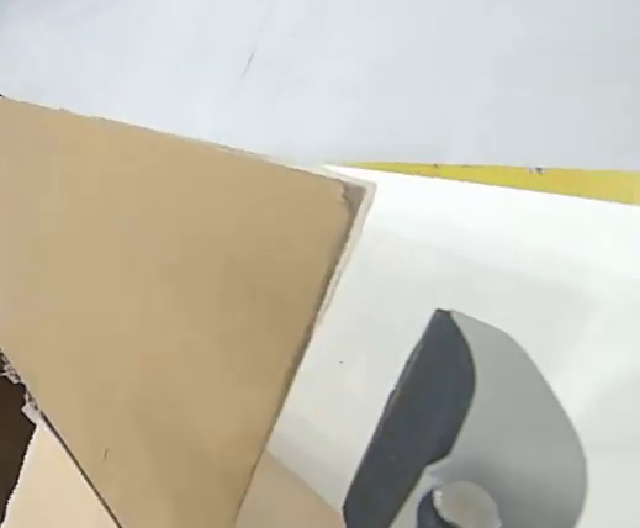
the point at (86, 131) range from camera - 21.0 centimeters
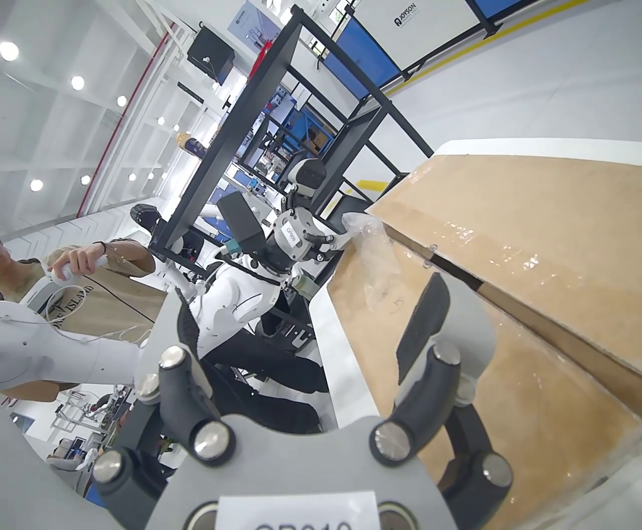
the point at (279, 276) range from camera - 38.7 centimeters
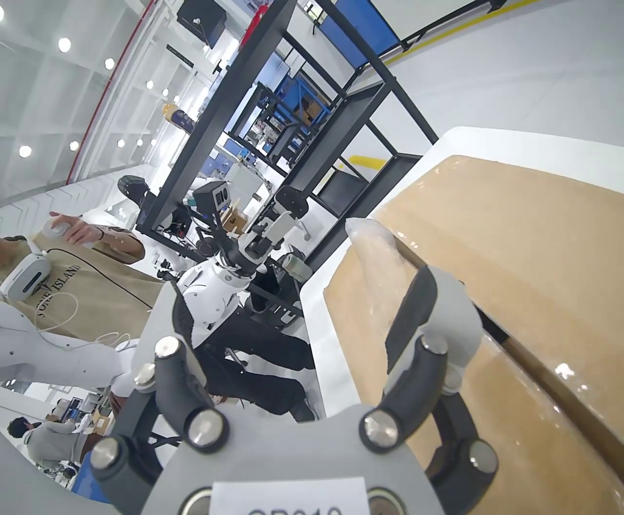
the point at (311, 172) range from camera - 76.6 centimeters
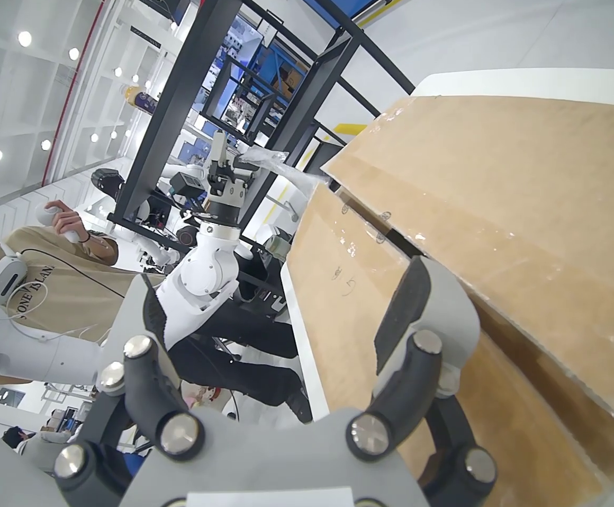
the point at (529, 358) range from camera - 10.5 centimeters
